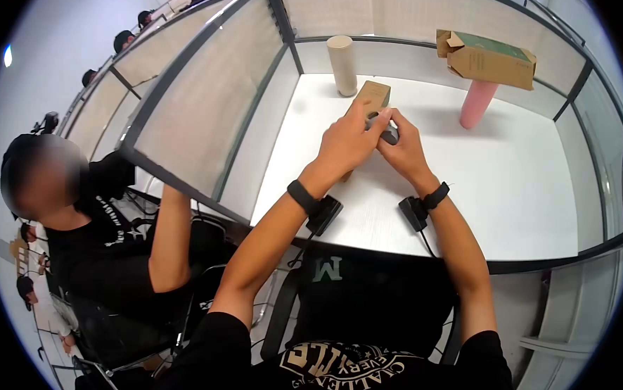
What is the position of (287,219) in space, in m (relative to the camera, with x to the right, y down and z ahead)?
(-0.034, 0.035, 0.309)

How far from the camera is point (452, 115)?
1.486ft

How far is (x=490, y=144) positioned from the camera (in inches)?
16.30

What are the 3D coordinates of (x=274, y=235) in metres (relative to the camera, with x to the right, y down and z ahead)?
(-0.052, 0.058, 0.305)

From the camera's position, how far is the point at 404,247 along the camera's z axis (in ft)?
1.297

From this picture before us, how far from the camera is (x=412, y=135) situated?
0.340 m

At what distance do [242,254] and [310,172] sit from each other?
0.164 metres

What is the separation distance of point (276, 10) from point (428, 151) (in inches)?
20.35

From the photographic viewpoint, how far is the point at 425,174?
343 mm

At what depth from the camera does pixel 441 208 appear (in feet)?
1.085

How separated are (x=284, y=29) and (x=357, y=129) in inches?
15.20

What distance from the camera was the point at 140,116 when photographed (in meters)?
0.177

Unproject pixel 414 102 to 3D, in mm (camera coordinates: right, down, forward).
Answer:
(269, -235, 478)

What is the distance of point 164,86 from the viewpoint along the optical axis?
0.651ft

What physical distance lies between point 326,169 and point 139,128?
0.854ft

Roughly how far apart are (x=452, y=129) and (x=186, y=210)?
61.9cm

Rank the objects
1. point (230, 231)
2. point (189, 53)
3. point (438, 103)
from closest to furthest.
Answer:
1. point (189, 53)
2. point (438, 103)
3. point (230, 231)

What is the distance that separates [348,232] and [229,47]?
418mm

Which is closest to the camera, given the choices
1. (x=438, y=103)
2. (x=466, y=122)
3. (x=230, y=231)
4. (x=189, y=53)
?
(x=189, y=53)

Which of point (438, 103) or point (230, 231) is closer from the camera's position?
point (438, 103)

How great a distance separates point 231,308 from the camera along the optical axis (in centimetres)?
26.2

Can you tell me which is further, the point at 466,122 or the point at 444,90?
the point at 444,90

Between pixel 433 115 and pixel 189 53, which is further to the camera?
pixel 433 115
